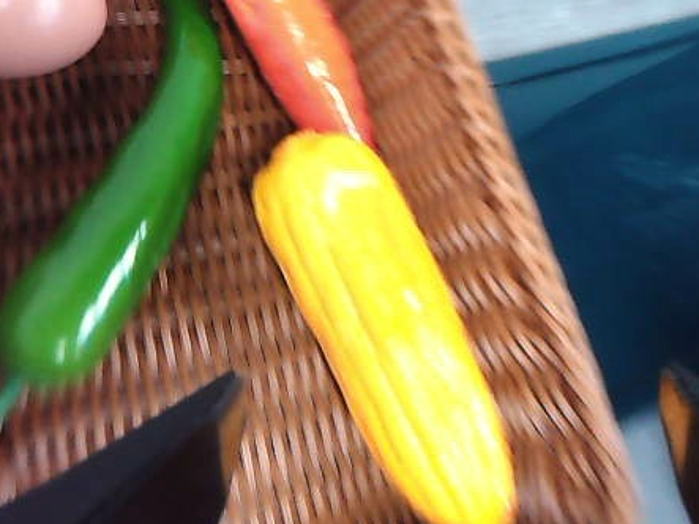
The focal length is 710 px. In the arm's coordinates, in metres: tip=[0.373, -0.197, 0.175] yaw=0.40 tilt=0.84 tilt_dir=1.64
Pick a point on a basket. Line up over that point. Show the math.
Basket: at (314, 521)
Going straight down, the gripper lands at: (317, 462)
Error right in the picture ~ 0.000 m
Error up in the picture ~ -0.018 m
Picture right, in the arm's axes = (cos(yaw), sin(yaw)) = (cos(0.40), sin(0.40)) = (0.921, 0.389)
Picture up, in the arm's axes = (-sin(yaw), cos(yaw)) = (-0.389, 0.921)
Move = error right * picture right + error up * picture up = 0.000 * (0.921, 0.389) + (-0.018) * (-0.389, 0.921) = (0.007, -0.017) m
Target = tip + move = (0.373, -0.197) + (0.007, -0.017) = (0.380, -0.214) m
Length of the move = sqrt(0.007**2 + (-0.017)**2) = 0.018 m
Lined up before the move (within 0.02 m)? 0.018 < 0.02, so yes
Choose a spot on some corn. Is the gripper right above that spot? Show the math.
Corn: at (340, 229)
Going straight down, the gripper lands at: (317, 462)
Error right in the picture ~ -0.008 m, after correcting for the viewing angle (in raw pixels, the point is right of the landing spot)
Error up in the picture ~ 0.062 m
Picture right, in the arm's axes = (cos(yaw), sin(yaw)) = (cos(0.40), sin(0.40)) = (0.921, 0.389)
Picture up, in the arm's axes = (-sin(yaw), cos(yaw)) = (-0.389, 0.921)
Move = error right * picture right + error up * picture up = -0.008 * (0.921, 0.389) + 0.062 * (-0.389, 0.921) = (-0.031, 0.054) m
Target = tip + move = (0.373, -0.197) + (-0.031, 0.054) = (0.342, -0.143) m
Length of the move = sqrt((-0.031)**2 + 0.054**2) = 0.062 m
Lined up (within 0.02 m)? 0.062 >= 0.02, so no
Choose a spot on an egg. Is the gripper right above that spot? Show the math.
Egg: at (21, 5)
Going straight down, the gripper lands at: (317, 462)
Error right in the picture ~ -0.108 m
Error up in the picture ~ 0.124 m
Picture right, in the arm's axes = (cos(yaw), sin(yaw)) = (cos(0.40), sin(0.40)) = (0.921, 0.389)
Picture up, in the arm's axes = (-sin(yaw), cos(yaw)) = (-0.389, 0.921)
Move = error right * picture right + error up * picture up = -0.108 * (0.921, 0.389) + 0.124 * (-0.389, 0.921) = (-0.148, 0.072) m
Target = tip + move = (0.373, -0.197) + (-0.148, 0.072) = (0.225, -0.125) m
Length of the move = sqrt((-0.148)**2 + 0.072**2) = 0.165 m
Lined up (within 0.02 m)? 0.165 >= 0.02, so no
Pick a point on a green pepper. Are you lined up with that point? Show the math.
Green pepper: at (62, 313)
Going straight down, the gripper lands at: (317, 462)
Error right in the picture ~ -0.079 m
Error up in the picture ~ 0.033 m
Picture right, in the arm's axes = (cos(yaw), sin(yaw)) = (cos(0.40), sin(0.40)) = (0.921, 0.389)
Picture up, in the arm's axes = (-sin(yaw), cos(yaw)) = (-0.389, 0.921)
Move = error right * picture right + error up * picture up = -0.079 * (0.921, 0.389) + 0.033 * (-0.389, 0.921) = (-0.086, 0.000) m
Target = tip + move = (0.373, -0.197) + (-0.086, 0.000) = (0.287, -0.197) m
Length of the move = sqrt((-0.086)**2 + 0.000**2) = 0.086 m
Lined up (within 0.02 m)? 0.086 >= 0.02, so no
